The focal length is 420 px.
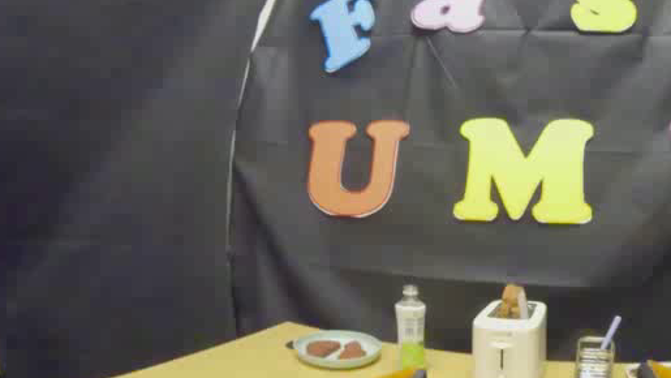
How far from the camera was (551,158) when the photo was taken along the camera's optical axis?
0.925 m

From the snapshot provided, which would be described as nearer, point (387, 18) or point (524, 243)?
point (524, 243)

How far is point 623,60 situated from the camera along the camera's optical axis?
859mm

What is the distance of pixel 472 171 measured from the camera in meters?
1.026

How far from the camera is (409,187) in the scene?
1105mm

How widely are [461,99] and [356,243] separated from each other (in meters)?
0.528

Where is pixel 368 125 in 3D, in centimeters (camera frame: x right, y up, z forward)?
(8.8, 20.5, 120.9)

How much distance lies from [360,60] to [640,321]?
1.164m

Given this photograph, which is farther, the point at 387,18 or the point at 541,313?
the point at 387,18

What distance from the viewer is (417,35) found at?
1.192m

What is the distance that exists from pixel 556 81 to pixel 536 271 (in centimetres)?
57.2

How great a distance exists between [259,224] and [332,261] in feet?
0.977

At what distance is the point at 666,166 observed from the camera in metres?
0.755

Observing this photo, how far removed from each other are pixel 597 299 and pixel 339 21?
1270mm

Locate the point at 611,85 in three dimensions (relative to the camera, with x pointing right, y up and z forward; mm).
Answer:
(674, 322, 870)

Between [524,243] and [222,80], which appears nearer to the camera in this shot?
[524,243]

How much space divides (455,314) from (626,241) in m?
0.474

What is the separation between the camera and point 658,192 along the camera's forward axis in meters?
0.757

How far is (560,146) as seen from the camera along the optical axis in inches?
36.16

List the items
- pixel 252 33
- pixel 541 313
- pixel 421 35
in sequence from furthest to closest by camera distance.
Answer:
pixel 252 33, pixel 421 35, pixel 541 313

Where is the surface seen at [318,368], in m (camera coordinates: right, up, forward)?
(-0.074, -0.428, 0.844)

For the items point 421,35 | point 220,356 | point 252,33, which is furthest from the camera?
point 252,33

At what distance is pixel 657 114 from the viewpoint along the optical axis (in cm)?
78.9
